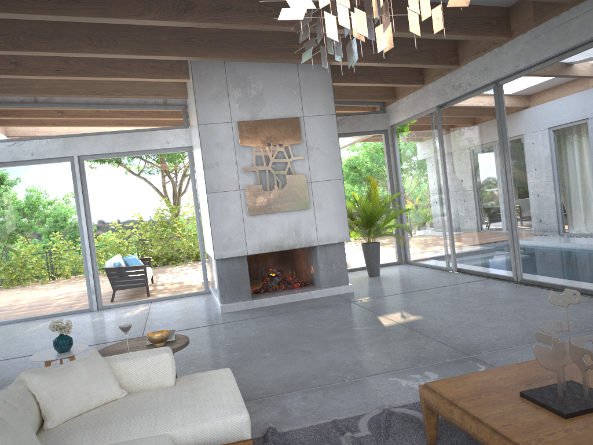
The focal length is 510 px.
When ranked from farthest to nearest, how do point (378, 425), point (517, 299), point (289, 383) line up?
1. point (517, 299)
2. point (289, 383)
3. point (378, 425)

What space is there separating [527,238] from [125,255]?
6473 millimetres

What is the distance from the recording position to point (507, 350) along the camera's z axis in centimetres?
424

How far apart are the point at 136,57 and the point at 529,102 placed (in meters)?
4.96

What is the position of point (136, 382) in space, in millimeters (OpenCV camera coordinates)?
(-1051, 1054, 3382)

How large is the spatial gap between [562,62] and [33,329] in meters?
8.04

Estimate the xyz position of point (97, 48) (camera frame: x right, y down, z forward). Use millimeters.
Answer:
(-2447, -2133, 6317)

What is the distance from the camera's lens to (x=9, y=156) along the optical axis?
28.0 ft

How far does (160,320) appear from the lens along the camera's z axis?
7.33 meters

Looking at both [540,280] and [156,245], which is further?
[156,245]

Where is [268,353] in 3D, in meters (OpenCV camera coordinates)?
(-0.27, 1.27, 4.99)

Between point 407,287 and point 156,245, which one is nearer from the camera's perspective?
point 407,287

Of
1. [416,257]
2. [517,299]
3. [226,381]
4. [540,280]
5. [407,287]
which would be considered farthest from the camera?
[416,257]

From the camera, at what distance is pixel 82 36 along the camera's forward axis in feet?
20.6

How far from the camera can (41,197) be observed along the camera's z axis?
8.70 meters

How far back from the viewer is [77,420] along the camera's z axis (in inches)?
115

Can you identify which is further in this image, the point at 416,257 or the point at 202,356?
the point at 416,257

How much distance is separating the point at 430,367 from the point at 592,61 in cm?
377

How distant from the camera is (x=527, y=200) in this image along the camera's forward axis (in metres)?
6.66

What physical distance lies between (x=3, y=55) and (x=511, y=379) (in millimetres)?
7425

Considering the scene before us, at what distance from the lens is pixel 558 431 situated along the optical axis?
2.09m

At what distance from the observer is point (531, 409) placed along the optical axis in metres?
2.31

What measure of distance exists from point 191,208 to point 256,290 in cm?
215
